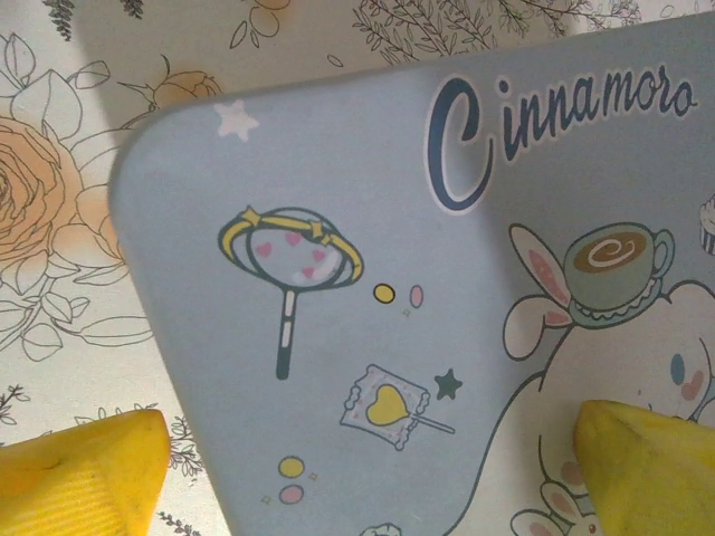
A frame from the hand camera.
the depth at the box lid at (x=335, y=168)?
7.1 centimetres
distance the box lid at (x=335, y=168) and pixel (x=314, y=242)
1.3 centimetres
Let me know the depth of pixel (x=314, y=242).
7.1 centimetres
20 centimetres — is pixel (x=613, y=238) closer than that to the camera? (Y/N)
Y
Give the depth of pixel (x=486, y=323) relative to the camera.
8.6 centimetres
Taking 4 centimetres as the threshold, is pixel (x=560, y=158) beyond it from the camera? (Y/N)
Y
